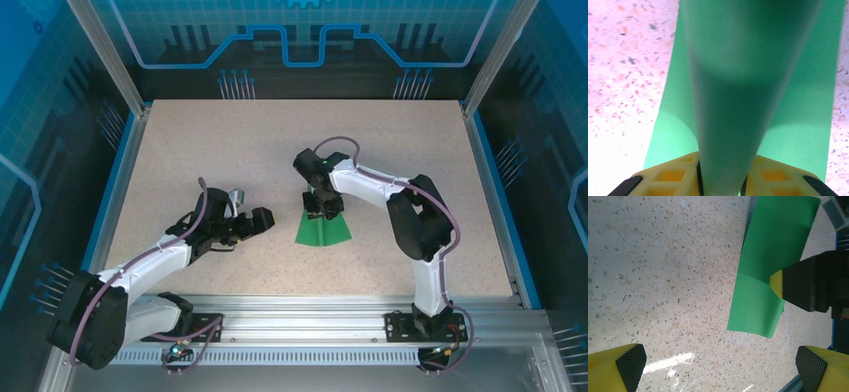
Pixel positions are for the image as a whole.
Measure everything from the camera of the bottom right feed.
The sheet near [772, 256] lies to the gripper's right.
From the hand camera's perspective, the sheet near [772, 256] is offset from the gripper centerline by 0.016 m up.
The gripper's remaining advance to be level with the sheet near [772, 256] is 0.162 m.
